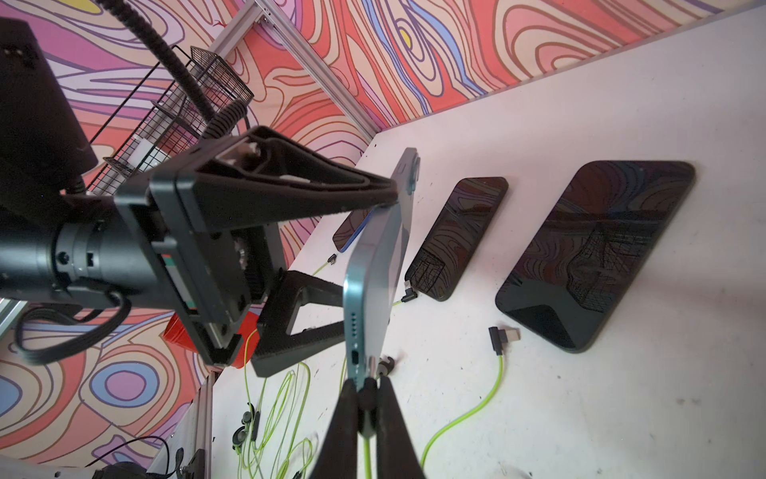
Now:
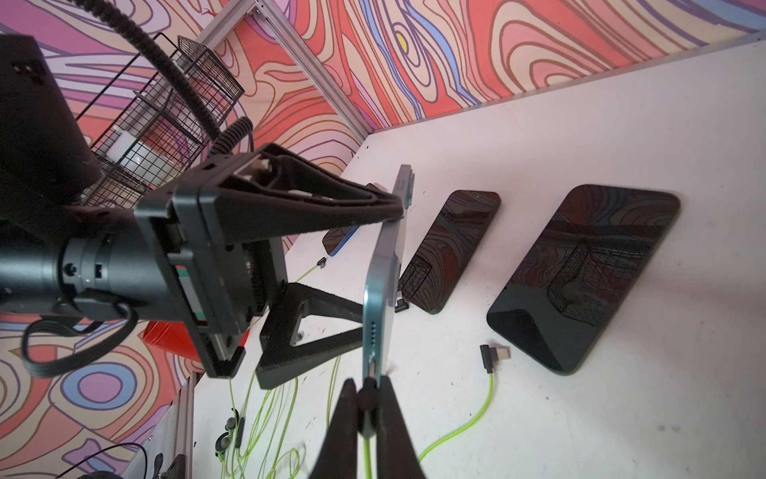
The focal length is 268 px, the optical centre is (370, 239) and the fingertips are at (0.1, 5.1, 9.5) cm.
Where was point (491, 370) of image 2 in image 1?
[501, 352]
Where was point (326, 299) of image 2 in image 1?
[324, 288]
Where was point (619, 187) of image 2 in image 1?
[629, 161]
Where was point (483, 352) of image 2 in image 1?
[492, 334]
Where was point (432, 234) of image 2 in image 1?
[442, 229]
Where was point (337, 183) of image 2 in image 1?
[329, 167]
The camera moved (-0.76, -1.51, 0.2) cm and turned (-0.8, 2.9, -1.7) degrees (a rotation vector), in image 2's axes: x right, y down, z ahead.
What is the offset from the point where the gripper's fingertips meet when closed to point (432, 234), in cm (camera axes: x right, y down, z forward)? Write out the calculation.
Same point in image 1: (442, 229)
Lens distortion: small, but non-square pixels can throw off triangulation
Estimated depth ≈ 34.3 cm
Right of the camera = (x - centre x) * depth / focal length = (432 - 370) * 34.3 / 268 = 7.9 cm
Down from the camera = (y - centre y) * depth / focal length = (234 - 239) * 34.3 / 268 = -0.6 cm
Offset = (right, down, depth) - fingertips = (7.9, -0.6, 34.3) - (0.1, 5.1, 9.5) = (7.8, -5.7, 24.8) cm
Between the fingers? no
